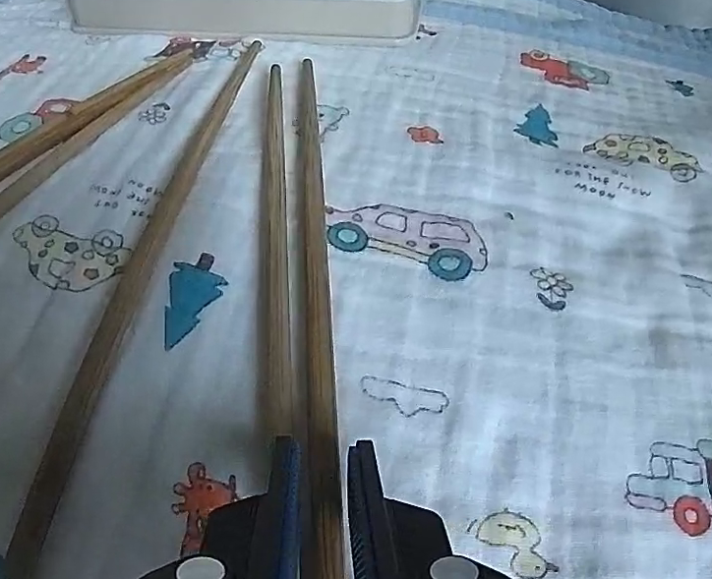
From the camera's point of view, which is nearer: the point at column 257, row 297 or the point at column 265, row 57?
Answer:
the point at column 257, row 297
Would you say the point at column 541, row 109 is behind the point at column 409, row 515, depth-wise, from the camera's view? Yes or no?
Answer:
yes
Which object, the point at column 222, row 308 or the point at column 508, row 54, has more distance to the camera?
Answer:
the point at column 508, row 54
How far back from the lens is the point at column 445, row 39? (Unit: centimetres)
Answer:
about 28.5 cm
